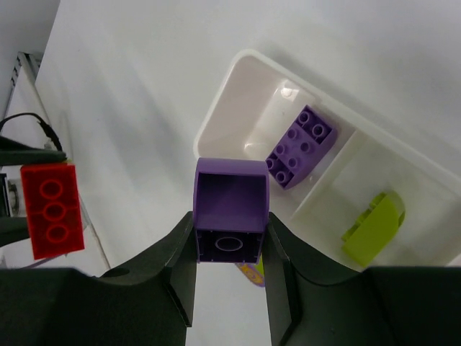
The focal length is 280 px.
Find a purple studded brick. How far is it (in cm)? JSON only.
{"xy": [310, 137], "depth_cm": 21.6}
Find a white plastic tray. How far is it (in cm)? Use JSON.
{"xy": [260, 99], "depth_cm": 26.0}
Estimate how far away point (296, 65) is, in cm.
24.3
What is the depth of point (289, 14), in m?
0.243
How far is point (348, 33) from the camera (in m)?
0.216
